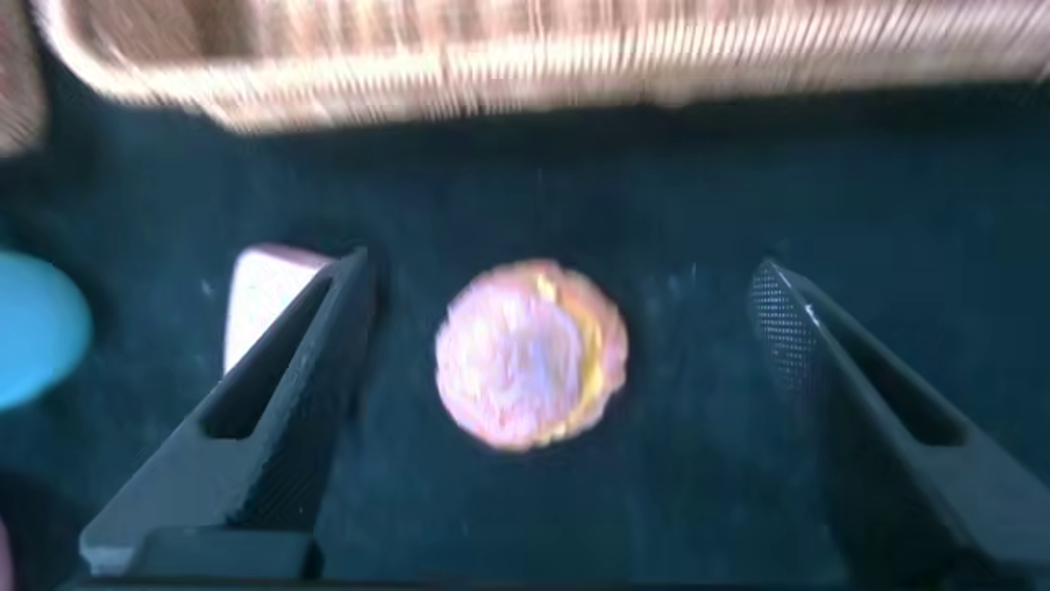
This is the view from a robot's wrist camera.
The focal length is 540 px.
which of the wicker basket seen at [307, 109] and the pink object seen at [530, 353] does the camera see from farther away The wicker basket.
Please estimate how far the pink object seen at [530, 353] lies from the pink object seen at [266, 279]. 12 cm.
